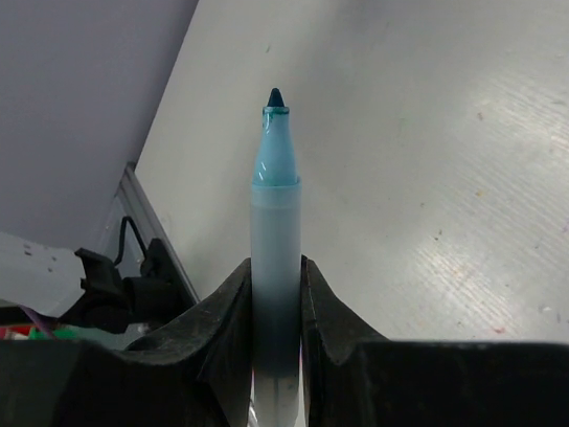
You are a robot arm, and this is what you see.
Is the spot at (217, 278) farther from the camera than the spot at (122, 128)?
nope
Is the spot at (479, 3) farther from the camera than the spot at (286, 254)?
yep
Is the spot at (481, 124) farther from the camera than the spot at (312, 54)?
nope
Range to the spot at (246, 253) in centimeters? Roughly is fine.
48
Work out how far the spot at (217, 278) is from the spot at (312, 54). In centimeters, please. Roughly is fine.
29
